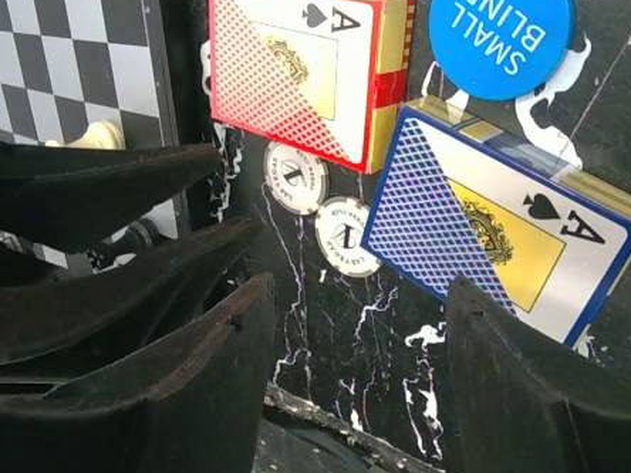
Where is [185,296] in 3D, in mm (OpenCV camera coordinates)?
(-49, 22, 218)

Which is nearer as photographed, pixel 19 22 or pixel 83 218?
pixel 83 218

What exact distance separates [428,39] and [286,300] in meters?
0.17

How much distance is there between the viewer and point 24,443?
0.05 metres

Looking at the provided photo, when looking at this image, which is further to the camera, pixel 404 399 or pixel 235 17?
pixel 404 399

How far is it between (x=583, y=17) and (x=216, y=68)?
0.15 metres

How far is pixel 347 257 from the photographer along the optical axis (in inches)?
10.41

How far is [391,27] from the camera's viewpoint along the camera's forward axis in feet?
0.64

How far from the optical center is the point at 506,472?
0.287 feet

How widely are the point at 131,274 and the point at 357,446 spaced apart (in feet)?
0.64

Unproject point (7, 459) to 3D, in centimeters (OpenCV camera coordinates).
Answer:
(-2.5, 1.8, 4.7)

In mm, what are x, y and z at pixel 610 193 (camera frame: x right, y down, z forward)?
(94, -13, 169)

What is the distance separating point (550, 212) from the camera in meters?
0.17

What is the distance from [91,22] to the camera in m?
0.30

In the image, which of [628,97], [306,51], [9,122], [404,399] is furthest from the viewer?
[9,122]

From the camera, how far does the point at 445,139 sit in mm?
188

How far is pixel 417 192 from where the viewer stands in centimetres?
20.4

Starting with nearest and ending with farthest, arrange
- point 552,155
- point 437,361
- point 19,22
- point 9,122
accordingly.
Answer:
point 552,155, point 437,361, point 19,22, point 9,122

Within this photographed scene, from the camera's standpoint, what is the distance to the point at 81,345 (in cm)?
18.1

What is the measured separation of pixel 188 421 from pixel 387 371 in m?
0.21

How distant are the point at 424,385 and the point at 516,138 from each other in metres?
0.13

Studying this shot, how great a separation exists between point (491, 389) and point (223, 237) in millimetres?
141

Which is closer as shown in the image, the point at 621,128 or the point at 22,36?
the point at 621,128
